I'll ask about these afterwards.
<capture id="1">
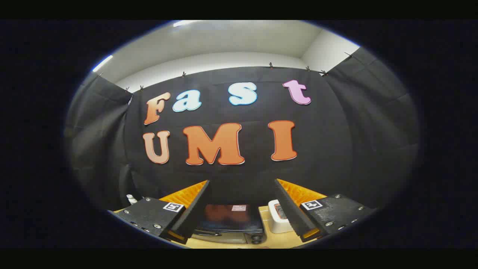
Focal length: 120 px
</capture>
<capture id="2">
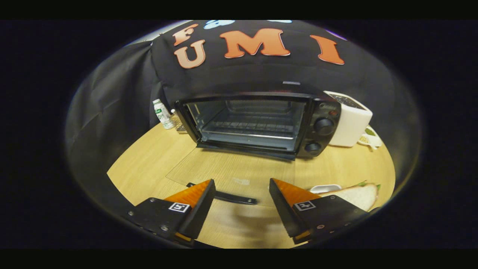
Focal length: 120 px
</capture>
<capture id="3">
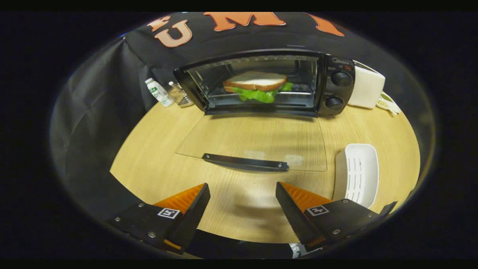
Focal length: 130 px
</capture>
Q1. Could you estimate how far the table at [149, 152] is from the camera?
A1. 346 mm

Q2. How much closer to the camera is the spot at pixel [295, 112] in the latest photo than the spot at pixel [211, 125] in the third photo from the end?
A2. 548 mm

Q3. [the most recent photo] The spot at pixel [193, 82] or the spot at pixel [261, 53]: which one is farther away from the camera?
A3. The spot at pixel [193, 82]

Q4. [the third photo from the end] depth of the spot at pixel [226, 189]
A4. 747 mm

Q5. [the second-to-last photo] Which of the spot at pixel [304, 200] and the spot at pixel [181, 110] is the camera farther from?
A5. The spot at pixel [181, 110]

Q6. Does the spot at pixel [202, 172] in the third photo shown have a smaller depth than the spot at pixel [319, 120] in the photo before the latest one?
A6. No

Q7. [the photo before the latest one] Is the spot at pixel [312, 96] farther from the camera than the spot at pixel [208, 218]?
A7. No

